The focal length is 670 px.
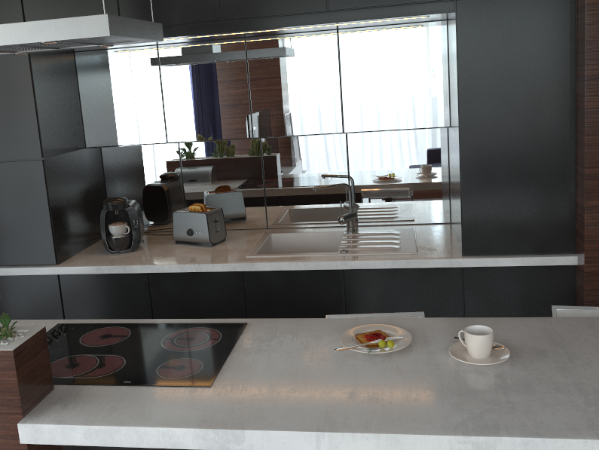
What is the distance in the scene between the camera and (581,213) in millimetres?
2934

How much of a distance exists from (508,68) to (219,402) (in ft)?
6.33

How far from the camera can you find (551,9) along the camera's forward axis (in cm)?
283

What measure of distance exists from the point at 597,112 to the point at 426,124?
0.91m

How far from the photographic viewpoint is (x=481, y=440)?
5.46 ft

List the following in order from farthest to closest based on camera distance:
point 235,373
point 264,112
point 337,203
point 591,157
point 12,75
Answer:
point 337,203
point 264,112
point 12,75
point 591,157
point 235,373

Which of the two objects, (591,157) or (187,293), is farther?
(187,293)

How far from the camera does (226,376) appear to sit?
2.06 meters

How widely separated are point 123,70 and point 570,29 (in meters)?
2.29

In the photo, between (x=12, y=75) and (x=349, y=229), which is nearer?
(x=12, y=75)

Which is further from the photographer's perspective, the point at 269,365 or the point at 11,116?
the point at 11,116

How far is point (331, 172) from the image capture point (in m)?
3.82

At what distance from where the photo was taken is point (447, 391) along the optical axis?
1890 millimetres

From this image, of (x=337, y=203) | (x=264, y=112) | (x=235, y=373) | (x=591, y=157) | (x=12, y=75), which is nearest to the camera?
(x=235, y=373)

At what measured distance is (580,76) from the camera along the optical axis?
2.82 m

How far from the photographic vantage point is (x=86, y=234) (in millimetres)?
3780

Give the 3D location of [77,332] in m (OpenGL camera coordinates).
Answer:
(-0.83, -0.40, -2.49)

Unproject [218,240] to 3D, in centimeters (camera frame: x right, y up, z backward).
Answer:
(-45, -9, -366)

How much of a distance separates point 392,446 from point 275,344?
67 centimetres

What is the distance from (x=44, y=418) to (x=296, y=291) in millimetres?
1601

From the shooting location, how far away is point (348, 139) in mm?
3758

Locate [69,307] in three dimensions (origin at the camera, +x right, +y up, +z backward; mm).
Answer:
(-1214, -437, -3502)

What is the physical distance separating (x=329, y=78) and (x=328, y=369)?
74.1 inches
